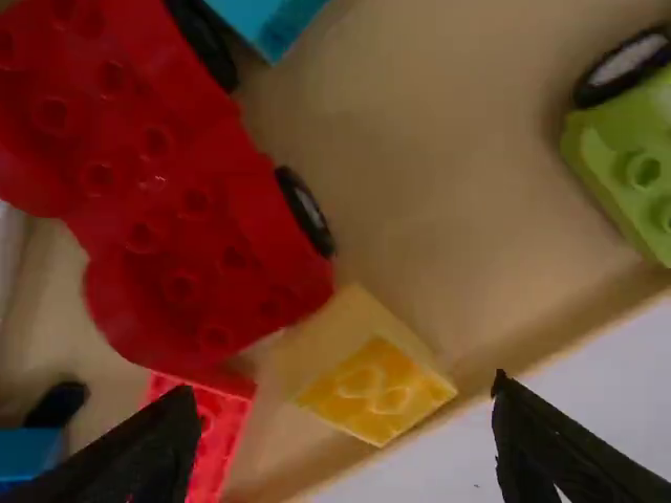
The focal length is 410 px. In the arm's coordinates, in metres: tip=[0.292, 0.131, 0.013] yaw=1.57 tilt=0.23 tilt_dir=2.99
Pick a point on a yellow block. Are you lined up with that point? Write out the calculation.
Yellow block: at (366, 384)
Spot straight below the gripper: (344, 374)
Offset right in the image ≈ 0.006 m
Offset up in the image ≈ -0.005 m
Image right, in the arm's axes = (cos(yaw), sin(yaw)) = (cos(1.57), sin(1.57)) = (0.001, 1.000)
Image up, in the arm's axes = (-sin(yaw), cos(yaw)) = (-1.000, 0.001)
Move = offset right · image right + offset up · image up = 0.006 · (0.001, 1.000) + (-0.005) · (-1.000, 0.001) = (0.005, 0.006) m
Goal = tip + move = (0.292, 0.131) + (0.005, 0.006) = (0.297, 0.137) m
Length of the move = √(0.005² + 0.006²) = 0.008 m
Lined up (within 0.02 m)? 0.008 < 0.02, so yes
